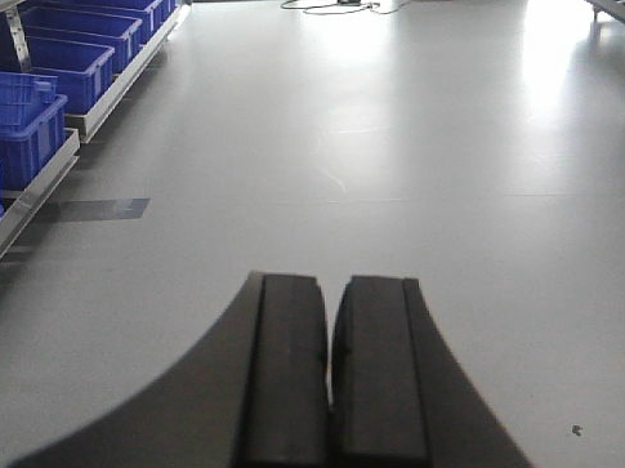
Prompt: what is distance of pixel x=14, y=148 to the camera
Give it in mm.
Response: 1645 mm.

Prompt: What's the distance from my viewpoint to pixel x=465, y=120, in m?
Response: Roughly 2.491 m.

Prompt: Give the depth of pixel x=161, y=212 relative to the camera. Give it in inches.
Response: About 79.6 in.

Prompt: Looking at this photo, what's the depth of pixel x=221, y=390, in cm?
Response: Approximately 8.7 cm.

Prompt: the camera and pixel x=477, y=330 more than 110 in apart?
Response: no

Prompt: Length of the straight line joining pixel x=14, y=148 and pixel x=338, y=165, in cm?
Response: Just about 104.4 cm.

